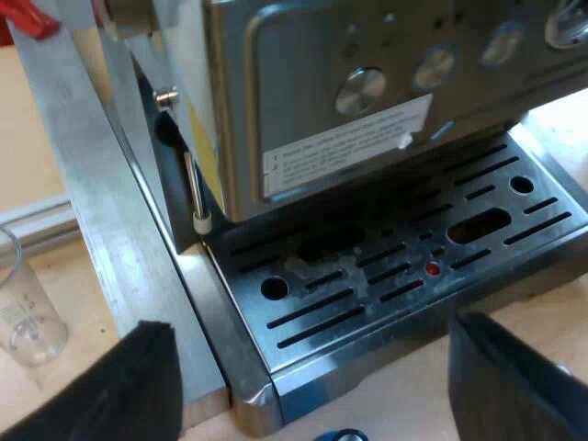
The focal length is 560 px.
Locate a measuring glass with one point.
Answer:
(23, 312)

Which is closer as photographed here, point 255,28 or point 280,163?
point 255,28

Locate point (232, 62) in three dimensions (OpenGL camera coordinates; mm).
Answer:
(-18, 46, -150)

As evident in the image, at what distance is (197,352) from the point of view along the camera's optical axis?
0.365 meters

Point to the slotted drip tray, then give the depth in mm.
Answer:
(386, 277), 399 mm

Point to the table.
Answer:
[56,395]

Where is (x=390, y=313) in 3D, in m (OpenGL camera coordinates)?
(0.061, -0.054, -0.382)

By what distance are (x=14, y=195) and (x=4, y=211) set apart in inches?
0.73

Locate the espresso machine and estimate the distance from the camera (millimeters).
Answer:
(367,102), 191 millimeters

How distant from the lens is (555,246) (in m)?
0.421

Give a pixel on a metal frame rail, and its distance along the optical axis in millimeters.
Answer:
(102, 211), 425 millimeters

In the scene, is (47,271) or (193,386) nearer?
(193,386)

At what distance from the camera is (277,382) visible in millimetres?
351

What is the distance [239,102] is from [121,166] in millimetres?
315

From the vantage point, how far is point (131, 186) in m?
0.440

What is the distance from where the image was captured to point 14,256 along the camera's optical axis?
0.345 m

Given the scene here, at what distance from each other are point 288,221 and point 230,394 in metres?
0.132

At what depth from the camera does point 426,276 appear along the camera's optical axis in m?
0.401

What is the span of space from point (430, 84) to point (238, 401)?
0.239 m

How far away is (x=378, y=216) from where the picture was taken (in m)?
0.429

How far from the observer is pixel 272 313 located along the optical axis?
1.235 feet

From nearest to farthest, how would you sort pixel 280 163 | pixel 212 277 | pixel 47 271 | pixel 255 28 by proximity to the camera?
pixel 255 28 < pixel 280 163 < pixel 212 277 < pixel 47 271
